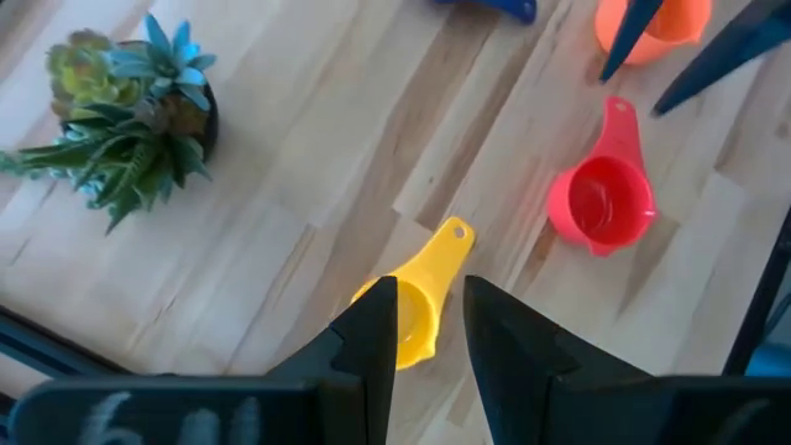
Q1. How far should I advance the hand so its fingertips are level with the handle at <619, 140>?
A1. Around 10.1 in

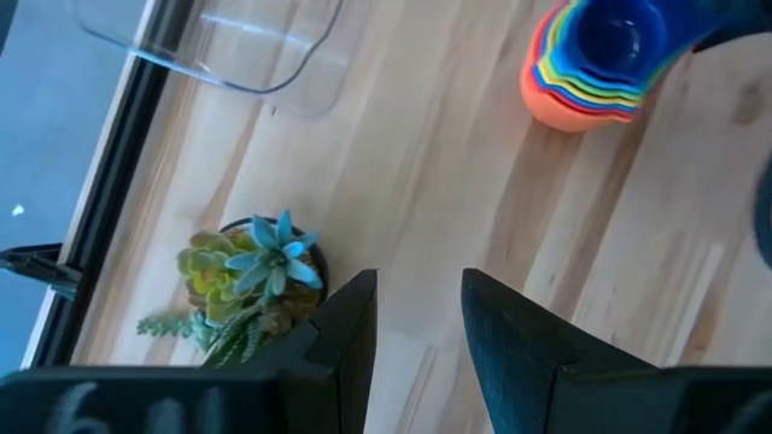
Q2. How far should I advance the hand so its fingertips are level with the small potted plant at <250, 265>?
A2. Around 5.0 in

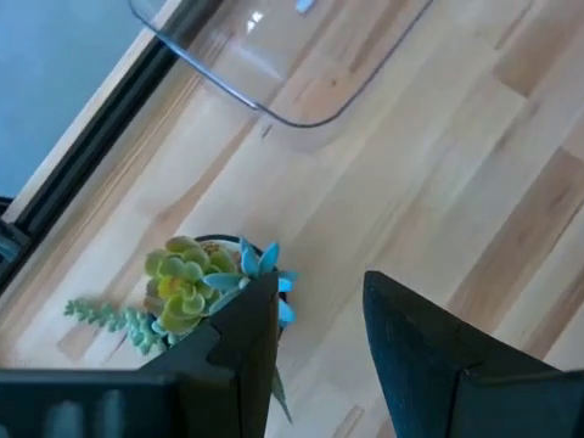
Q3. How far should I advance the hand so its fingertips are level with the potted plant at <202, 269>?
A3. Around 5.6 in

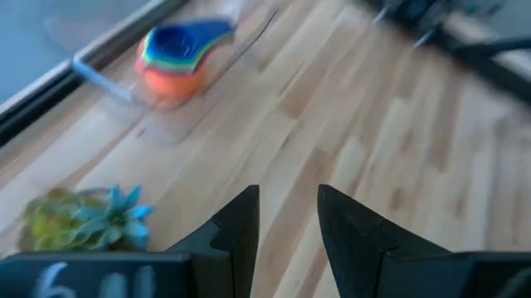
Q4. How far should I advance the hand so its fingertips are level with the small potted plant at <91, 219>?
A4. Around 3.6 in

